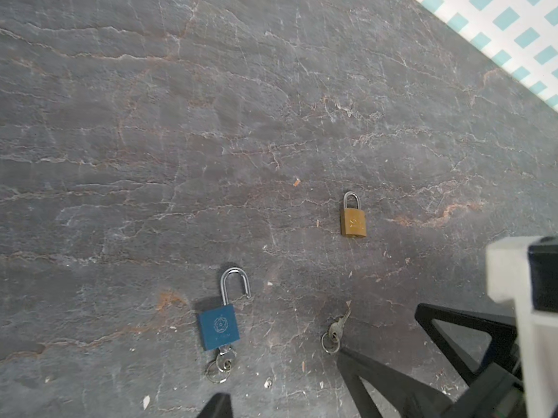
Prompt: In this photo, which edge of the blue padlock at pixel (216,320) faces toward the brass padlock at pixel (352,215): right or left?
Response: Right

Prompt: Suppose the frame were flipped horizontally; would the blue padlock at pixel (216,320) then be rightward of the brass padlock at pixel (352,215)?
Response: Yes

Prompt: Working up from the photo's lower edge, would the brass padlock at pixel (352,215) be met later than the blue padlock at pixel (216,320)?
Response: Yes

